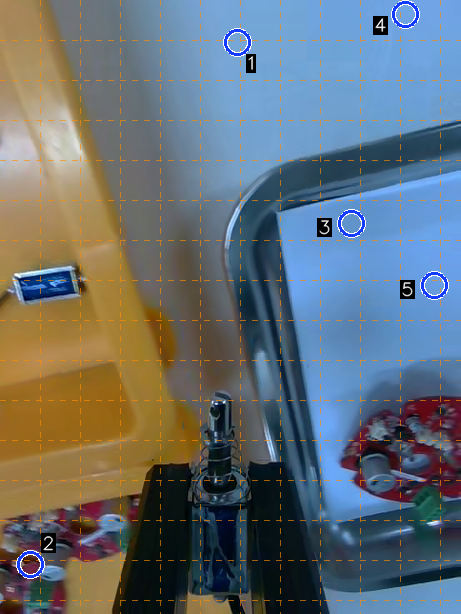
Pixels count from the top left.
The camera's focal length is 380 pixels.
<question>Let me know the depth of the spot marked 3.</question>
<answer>0.189m</answer>
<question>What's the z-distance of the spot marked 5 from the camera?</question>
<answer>0.199m</answer>
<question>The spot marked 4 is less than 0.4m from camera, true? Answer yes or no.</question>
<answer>yes</answer>
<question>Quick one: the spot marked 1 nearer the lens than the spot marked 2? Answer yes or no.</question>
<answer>yes</answer>
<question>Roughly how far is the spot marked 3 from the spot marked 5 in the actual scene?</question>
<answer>0.058m</answer>
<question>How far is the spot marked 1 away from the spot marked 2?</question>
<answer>0.342m</answer>
